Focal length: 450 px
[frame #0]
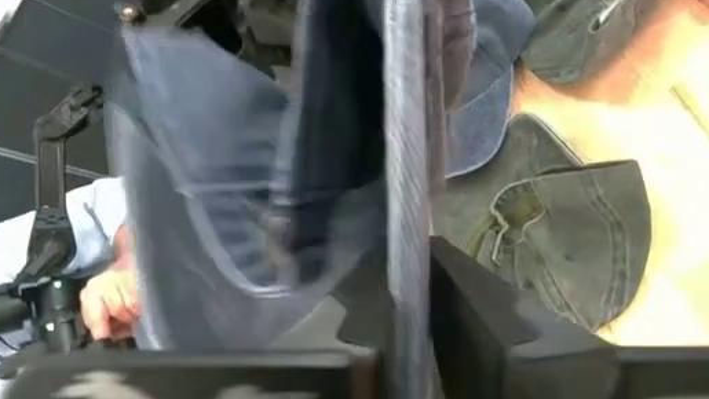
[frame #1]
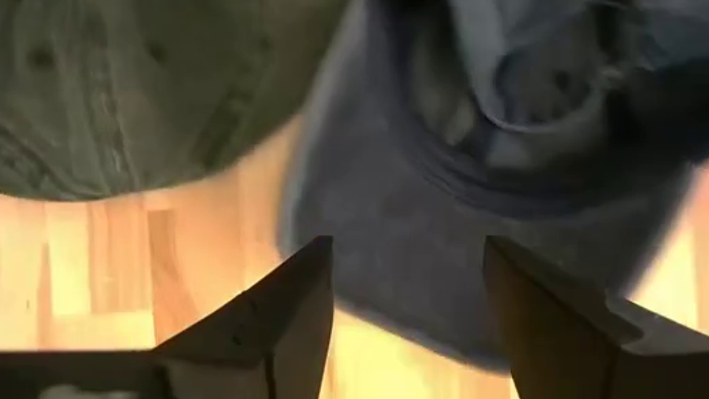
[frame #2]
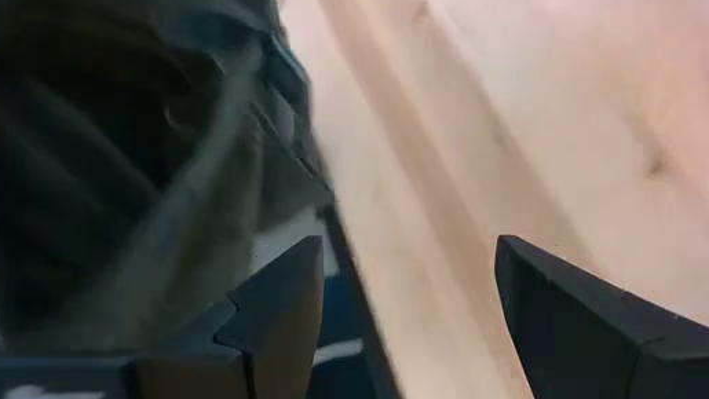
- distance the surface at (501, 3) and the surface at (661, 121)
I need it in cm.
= 10.8
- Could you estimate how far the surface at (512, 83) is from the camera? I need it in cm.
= 22.5
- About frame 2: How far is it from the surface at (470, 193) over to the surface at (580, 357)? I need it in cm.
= 17.5
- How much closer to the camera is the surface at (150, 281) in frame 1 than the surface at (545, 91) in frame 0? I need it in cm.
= 23.8
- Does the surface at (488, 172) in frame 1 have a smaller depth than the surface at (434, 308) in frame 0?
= no
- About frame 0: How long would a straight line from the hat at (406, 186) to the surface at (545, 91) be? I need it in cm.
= 44.0
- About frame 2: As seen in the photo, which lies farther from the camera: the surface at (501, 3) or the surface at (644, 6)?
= surface at (501, 3)
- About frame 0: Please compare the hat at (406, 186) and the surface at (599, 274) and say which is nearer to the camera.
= hat at (406, 186)
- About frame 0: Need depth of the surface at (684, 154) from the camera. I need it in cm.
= 33.0
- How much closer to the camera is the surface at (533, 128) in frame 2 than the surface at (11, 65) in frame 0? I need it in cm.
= 241.1
